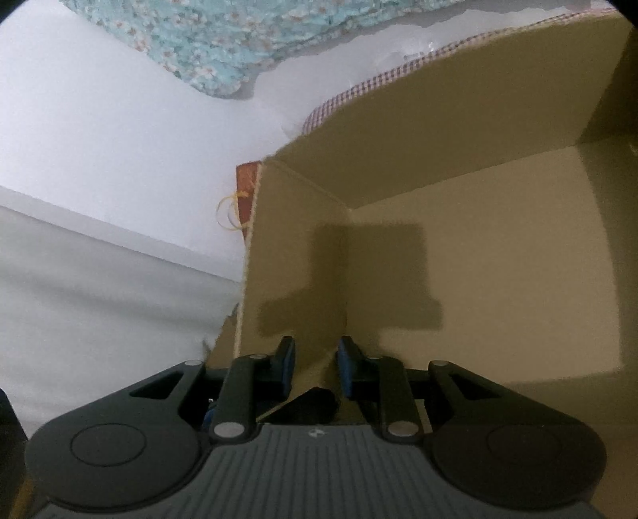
Okay, the point at (x=339, y=56) versus the point at (x=144, y=389): which one's closer to the camera?
A: the point at (x=144, y=389)
B: the point at (x=339, y=56)
A
Okay, the point at (x=532, y=273) versus the point at (x=313, y=147): which one's closer to the camera?
A: the point at (x=532, y=273)
B: the point at (x=313, y=147)
A
Okay, the point at (x=557, y=327) versus the point at (x=319, y=189): which one's closer to the camera?
A: the point at (x=557, y=327)
B: the point at (x=319, y=189)
A
What depth does the camera see the point at (x=221, y=220) at?
A: 248.7 in
B: 63.9 in
C: 32.4 in
D: 126.0 in
C
How far does the point at (x=339, y=56) sit from the point at (x=557, y=327)?
A: 34.2 in
B: 21.1 in
C: 55.4 in
D: 13.0 in
A
